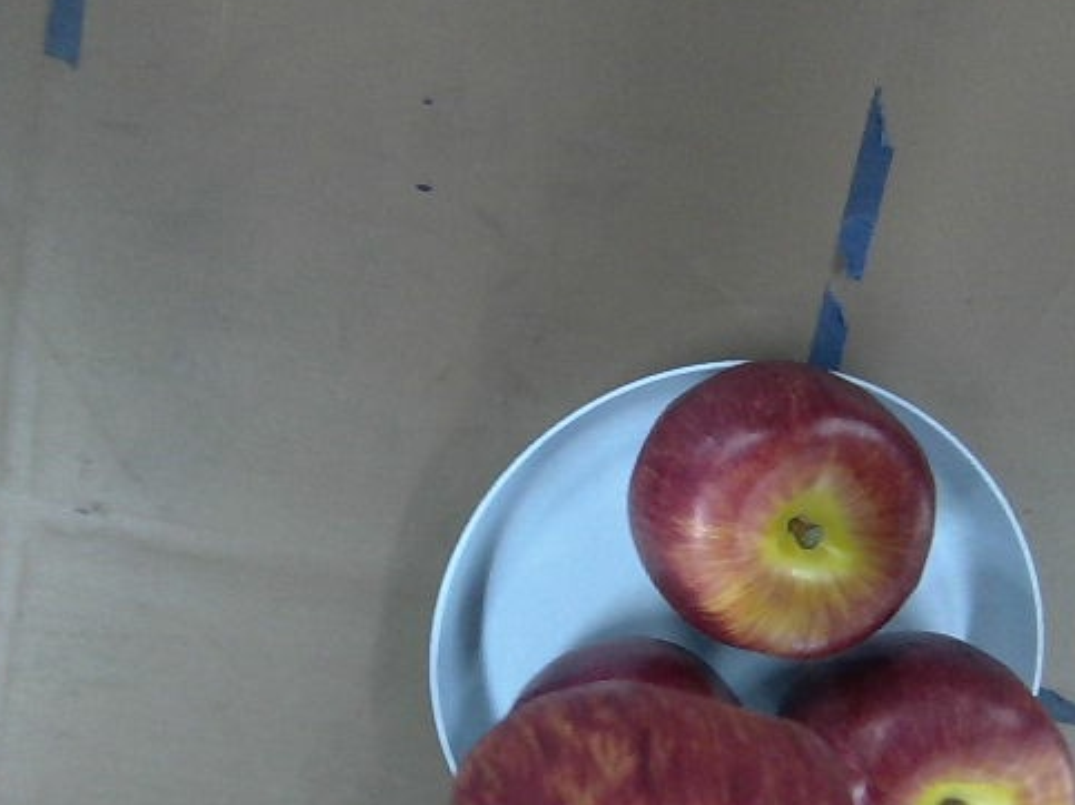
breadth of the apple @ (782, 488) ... 3.0 inches
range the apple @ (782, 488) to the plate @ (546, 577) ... 3.7 inches
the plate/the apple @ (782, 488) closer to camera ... the apple
